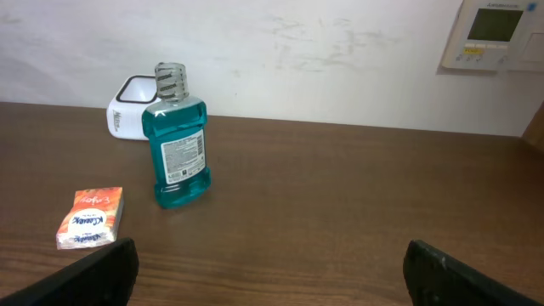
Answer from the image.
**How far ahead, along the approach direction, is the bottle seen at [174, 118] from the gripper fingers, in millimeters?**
Approx. 220 mm.

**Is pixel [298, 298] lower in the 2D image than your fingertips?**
Yes.

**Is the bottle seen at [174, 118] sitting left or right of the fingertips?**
Hmm, left.

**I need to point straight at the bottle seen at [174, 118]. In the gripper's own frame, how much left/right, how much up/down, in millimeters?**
Move the gripper 106 mm left and 22 mm down.

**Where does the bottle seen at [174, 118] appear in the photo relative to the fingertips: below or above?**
The bottle seen at [174, 118] appears above the fingertips in the photo.

